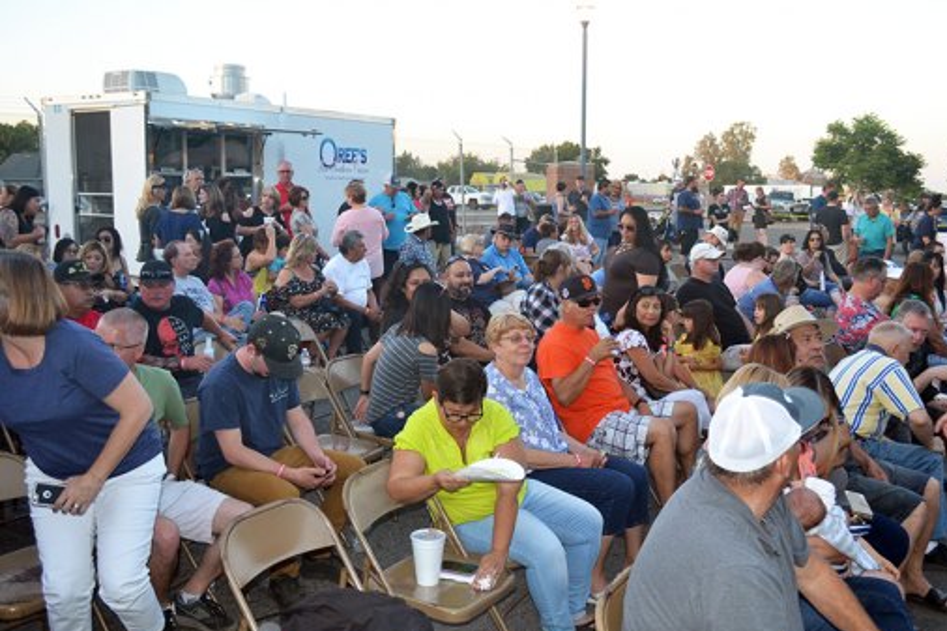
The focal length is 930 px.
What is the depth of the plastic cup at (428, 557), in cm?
356.4
